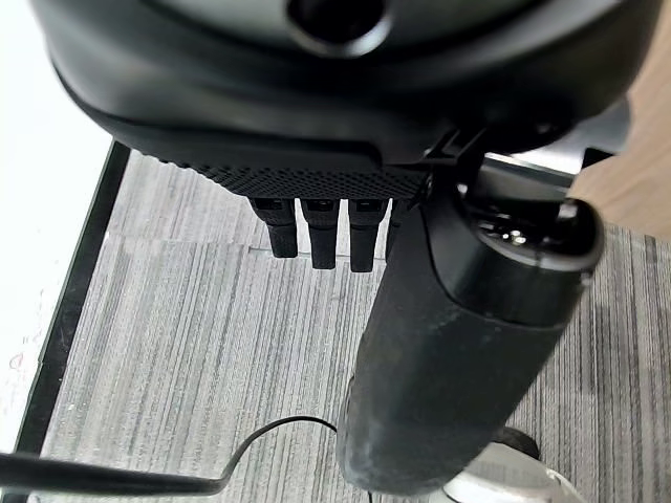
1. For this image, determine the depth of the spot at (116, 361).
571 mm
2. Now find how far the spot at (598, 149) is from the spot at (344, 297).
502 mm
3. How far back from the lens is the spot at (539, 173)?
56 mm
